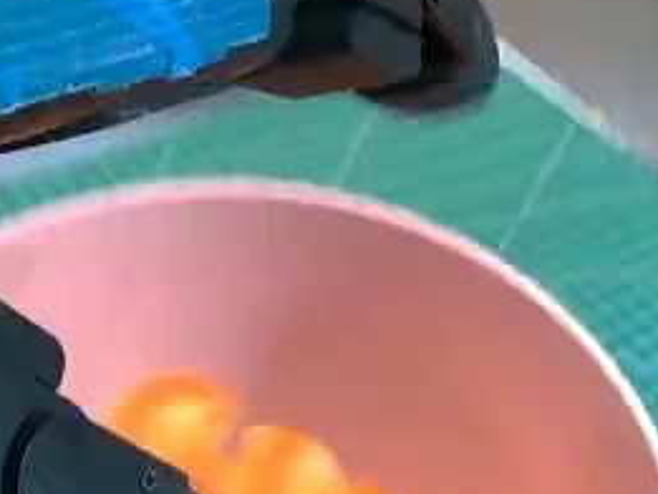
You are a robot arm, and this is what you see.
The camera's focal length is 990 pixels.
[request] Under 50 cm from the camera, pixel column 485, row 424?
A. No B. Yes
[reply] B
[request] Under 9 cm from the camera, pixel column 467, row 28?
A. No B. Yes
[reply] A
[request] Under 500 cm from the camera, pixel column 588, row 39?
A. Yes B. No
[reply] A
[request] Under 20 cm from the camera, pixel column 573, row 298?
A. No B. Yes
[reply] A
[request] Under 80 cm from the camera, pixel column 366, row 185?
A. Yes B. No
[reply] A
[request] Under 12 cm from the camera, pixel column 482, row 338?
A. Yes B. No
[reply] B
